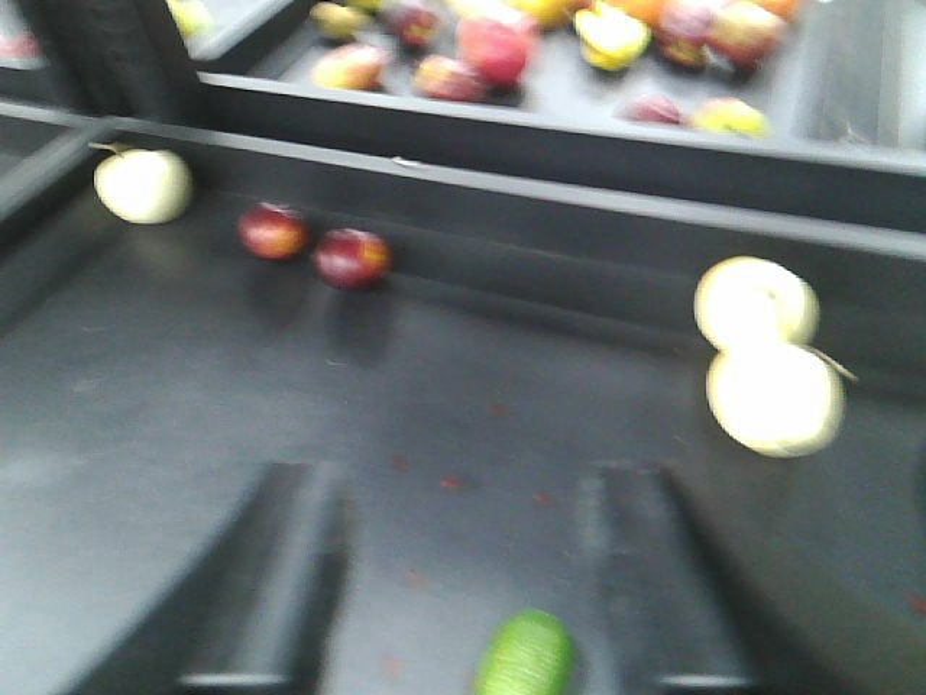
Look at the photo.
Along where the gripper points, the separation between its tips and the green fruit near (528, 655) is 9 inches.
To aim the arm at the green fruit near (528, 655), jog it 2 inches right and 10 inches down.
